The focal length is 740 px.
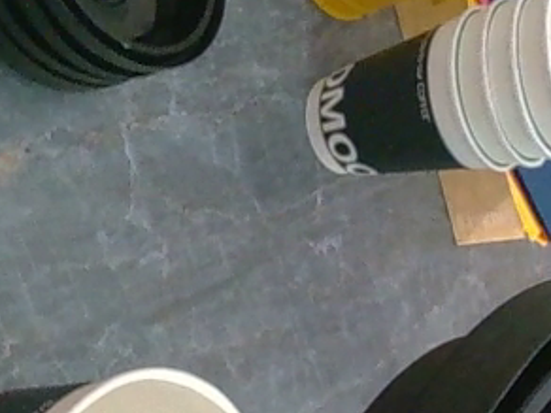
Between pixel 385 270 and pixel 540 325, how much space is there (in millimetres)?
424

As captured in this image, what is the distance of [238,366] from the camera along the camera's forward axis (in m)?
0.391

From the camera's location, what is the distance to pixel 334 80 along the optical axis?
1.458ft

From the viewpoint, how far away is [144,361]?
1.142 feet

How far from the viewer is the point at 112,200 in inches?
13.68

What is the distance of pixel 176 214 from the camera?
14.70 inches

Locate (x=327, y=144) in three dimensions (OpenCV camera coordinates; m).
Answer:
(0.031, -0.036, 0.445)

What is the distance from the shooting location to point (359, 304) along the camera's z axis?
0.472m

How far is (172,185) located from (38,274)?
8.5 centimetres

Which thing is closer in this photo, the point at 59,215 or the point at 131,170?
the point at 59,215

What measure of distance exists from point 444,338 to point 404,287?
0.210ft

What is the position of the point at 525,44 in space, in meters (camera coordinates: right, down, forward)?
(0.116, -0.075, 0.346)

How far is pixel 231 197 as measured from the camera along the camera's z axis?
40.2cm

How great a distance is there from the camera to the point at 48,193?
32.5 centimetres

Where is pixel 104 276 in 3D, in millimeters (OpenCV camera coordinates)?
(-76, 32, 339)

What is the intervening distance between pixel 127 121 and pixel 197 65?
5.8 cm

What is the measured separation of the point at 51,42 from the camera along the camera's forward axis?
0.283 meters

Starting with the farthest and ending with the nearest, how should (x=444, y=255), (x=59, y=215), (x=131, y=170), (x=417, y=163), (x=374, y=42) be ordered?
(x=444, y=255), (x=374, y=42), (x=417, y=163), (x=131, y=170), (x=59, y=215)

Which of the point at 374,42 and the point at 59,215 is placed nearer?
the point at 59,215

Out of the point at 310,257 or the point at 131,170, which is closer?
the point at 131,170

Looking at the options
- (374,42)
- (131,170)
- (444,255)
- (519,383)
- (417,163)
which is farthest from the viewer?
(444,255)

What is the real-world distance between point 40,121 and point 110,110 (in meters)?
0.036

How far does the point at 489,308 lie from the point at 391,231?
150 mm
